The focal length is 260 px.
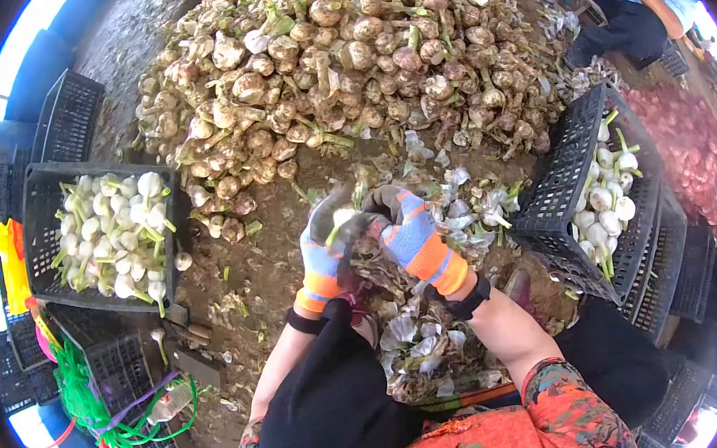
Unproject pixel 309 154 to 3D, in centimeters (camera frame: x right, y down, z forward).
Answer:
(-11.1, -15.8, 57.8)

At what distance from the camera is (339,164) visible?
0.585 metres

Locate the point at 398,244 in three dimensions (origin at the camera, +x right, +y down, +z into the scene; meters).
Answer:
(0.045, 0.023, 0.293)

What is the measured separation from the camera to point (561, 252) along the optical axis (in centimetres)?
42.0

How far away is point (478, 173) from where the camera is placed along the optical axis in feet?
1.869

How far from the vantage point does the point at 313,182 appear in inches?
22.94

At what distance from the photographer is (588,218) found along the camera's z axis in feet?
1.404

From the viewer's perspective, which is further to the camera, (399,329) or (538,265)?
(538,265)

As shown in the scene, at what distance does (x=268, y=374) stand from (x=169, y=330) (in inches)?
20.24

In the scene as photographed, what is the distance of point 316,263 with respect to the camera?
1.114 ft

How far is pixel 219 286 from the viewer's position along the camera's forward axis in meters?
0.574

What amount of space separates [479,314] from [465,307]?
2.1cm

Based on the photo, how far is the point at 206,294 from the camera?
22.75 inches

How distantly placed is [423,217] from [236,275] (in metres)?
0.477

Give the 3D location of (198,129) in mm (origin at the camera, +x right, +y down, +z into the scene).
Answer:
(-311, -184, 418)

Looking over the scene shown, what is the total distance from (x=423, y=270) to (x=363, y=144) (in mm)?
375

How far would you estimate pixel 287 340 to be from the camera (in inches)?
13.18

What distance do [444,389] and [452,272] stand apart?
1.177 feet

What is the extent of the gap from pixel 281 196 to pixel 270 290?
0.711ft
